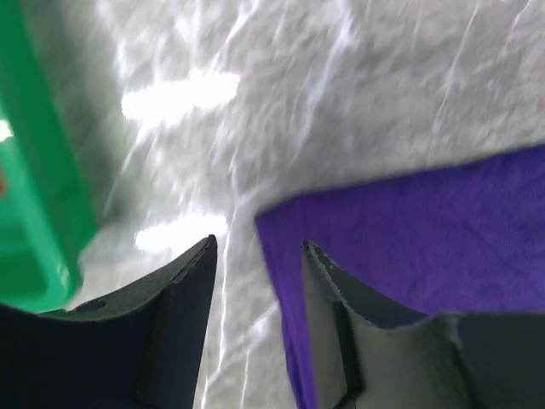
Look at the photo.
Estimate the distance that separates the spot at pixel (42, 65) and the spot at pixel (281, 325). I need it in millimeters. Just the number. 218
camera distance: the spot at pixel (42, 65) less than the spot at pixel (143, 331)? no
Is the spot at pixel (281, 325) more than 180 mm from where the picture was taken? yes
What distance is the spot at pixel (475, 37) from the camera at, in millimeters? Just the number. 184
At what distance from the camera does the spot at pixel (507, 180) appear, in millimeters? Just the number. 210
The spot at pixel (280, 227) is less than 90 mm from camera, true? no
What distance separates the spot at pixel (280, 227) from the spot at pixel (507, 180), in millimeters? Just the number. 147
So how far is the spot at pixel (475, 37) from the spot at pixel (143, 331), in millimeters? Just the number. 217
